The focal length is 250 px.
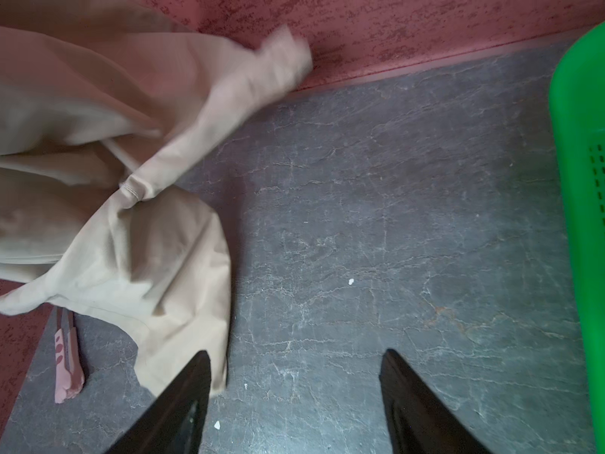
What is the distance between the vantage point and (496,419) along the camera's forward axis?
0.23m

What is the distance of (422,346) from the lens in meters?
0.27

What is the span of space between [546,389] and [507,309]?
0.06 meters

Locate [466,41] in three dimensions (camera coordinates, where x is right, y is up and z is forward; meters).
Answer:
(0.216, 0.231, 0.341)

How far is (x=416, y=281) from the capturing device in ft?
0.93

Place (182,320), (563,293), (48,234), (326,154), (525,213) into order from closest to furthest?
(48,234), (563,293), (525,213), (182,320), (326,154)

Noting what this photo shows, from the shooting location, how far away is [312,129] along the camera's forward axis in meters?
0.40

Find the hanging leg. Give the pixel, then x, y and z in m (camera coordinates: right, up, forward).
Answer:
[177, 295], at (-0.161, -0.082, 0.319)

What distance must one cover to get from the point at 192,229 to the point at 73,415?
0.41 metres

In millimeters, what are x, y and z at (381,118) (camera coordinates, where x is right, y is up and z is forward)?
(109, 143, 360)

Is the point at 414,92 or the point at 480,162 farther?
the point at 414,92

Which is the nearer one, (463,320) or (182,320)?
(463,320)

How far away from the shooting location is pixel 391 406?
88 mm

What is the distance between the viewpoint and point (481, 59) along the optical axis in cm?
32.7

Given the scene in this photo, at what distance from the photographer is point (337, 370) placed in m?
0.29

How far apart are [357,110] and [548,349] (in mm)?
327

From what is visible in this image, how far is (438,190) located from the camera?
30.3cm

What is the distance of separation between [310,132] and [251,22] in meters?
0.17
